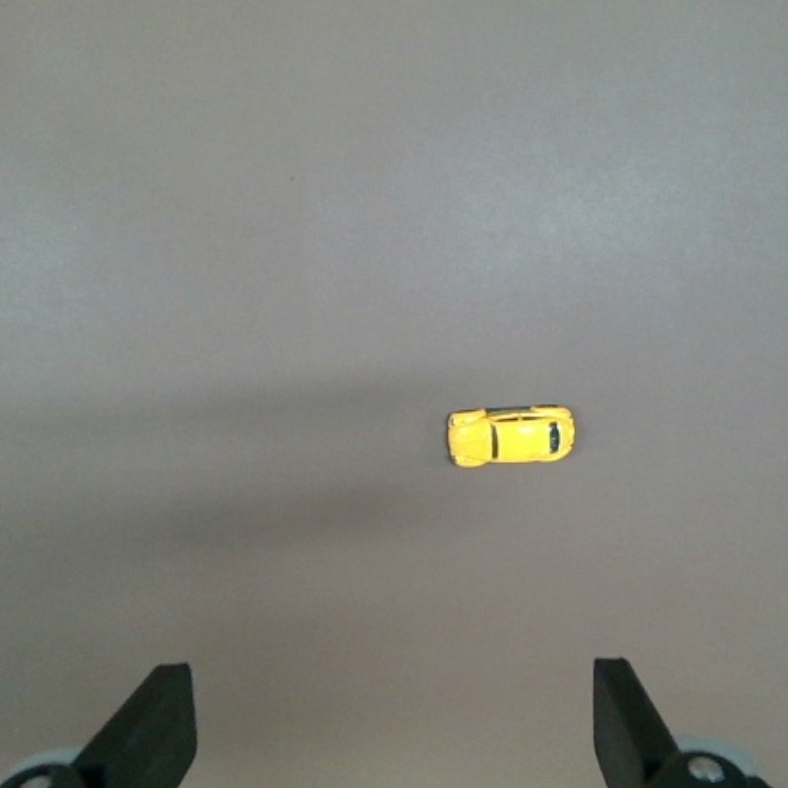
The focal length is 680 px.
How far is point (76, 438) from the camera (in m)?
0.600
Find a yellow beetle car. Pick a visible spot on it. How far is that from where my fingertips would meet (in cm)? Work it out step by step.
Where the fingertips would meet: pixel (397, 669), depth ≈ 16.4 cm
Yellow beetle car: pixel (517, 433), depth ≈ 56.0 cm
Forward = object depth - fingertip depth = 56.0 - 16.4 = 39.6 cm
Right of the fingertips ≈ 7.3 cm
Down from the fingertips ≈ -5.1 cm
Distance = √(forward² + right² + down²) = √(39.6² + 7.3² + (-5.1)²) = 40.6 cm
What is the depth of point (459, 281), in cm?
56.5
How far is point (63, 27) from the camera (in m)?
0.532
